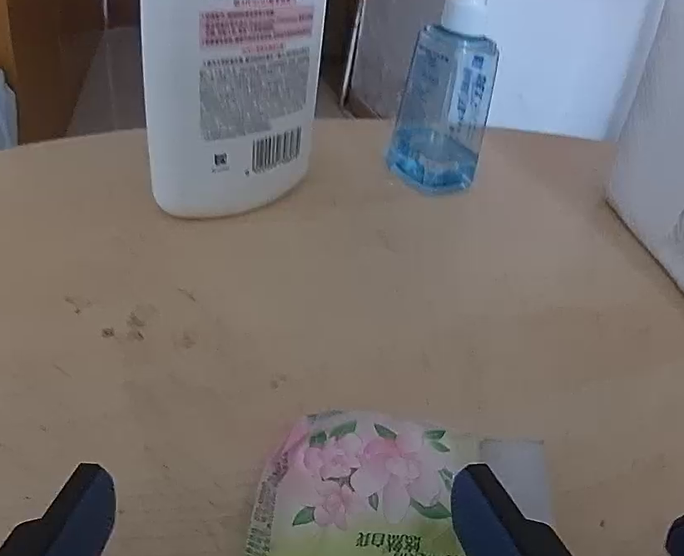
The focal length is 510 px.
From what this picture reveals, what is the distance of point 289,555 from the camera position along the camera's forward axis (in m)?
0.11

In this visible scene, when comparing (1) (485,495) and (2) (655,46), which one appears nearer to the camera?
(1) (485,495)

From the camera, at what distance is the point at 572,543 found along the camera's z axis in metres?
0.13

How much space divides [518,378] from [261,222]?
128mm

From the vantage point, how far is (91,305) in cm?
17.5

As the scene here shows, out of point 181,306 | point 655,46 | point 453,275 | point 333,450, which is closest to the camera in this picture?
point 333,450

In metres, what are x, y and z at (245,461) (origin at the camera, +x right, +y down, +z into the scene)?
(-0.028, 0.053, 0.140)

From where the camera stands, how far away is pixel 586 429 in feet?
0.55

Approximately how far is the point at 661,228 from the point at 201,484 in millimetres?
278

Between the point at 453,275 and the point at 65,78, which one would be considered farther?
the point at 65,78

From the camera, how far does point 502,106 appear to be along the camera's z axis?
61.57 inches

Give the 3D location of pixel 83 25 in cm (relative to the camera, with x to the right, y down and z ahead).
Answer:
(-129.0, -136.8, 219.9)

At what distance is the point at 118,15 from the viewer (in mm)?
3108

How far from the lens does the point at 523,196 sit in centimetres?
29.1

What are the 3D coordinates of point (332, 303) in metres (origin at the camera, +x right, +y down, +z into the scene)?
(-0.004, 0.010, 0.196)

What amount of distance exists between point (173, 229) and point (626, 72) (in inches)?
76.00

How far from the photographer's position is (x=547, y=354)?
0.19 meters

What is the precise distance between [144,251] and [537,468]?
171 millimetres

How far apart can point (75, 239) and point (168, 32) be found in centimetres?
9.9

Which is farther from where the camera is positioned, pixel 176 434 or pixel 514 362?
pixel 514 362

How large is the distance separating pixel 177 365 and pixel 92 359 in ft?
0.10

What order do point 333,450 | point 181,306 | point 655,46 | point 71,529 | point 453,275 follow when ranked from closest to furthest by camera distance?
1. point 71,529
2. point 333,450
3. point 181,306
4. point 453,275
5. point 655,46

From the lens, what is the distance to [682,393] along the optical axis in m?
0.19
